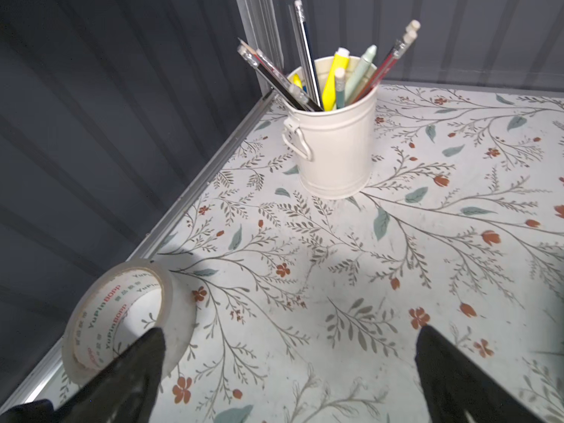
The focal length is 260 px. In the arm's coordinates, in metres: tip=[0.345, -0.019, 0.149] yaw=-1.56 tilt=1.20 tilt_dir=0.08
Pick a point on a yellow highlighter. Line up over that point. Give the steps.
Yellow highlighter: pixel (334, 75)
Spot straight below the gripper: (318, 389)
Error right in the picture: about 0.042 m
Error up in the picture: about 0.220 m
Picture right, in the arm's axes = (cos(yaw), sin(yaw)) = (cos(-1.56), sin(-1.56)) = (0.011, -1.000)
Picture up, in the arm's axes = (-sin(yaw), cos(yaw)) = (1.000, 0.011)
Move = error right * picture right + error up * picture up = 0.042 * (0.011, -1.000) + 0.220 * (1.000, 0.011) = (0.220, -0.040) m
Goal = tip + move = (0.345, -0.019) + (0.220, -0.040) = (0.565, -0.059) m
Length of the move = sqrt(0.220^2 + (-0.040)^2) = 0.224 m
Already lined up (within 0.02 m)? 0.224 >= 0.02, so no
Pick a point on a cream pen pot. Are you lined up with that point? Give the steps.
Cream pen pot: pixel (334, 142)
Spot straight below the gripper: (318, 389)
Error right in the picture: about 0.035 m
Error up in the picture: about 0.168 m
Picture right, in the arm's axes = (cos(yaw), sin(yaw)) = (cos(-1.56), sin(-1.56)) = (0.011, -1.000)
Picture up, in the arm's axes = (-sin(yaw), cos(yaw)) = (1.000, 0.011)
Move = error right * picture right + error up * picture up = 0.035 * (0.011, -1.000) + 0.168 * (1.000, 0.011) = (0.168, -0.033) m
Goal = tip + move = (0.345, -0.019) + (0.168, -0.033) = (0.513, -0.052) m
Length of the move = sqrt(0.168^2 + (-0.033)^2) = 0.171 m
Lined up (within 0.02 m)? 0.171 >= 0.02, so no
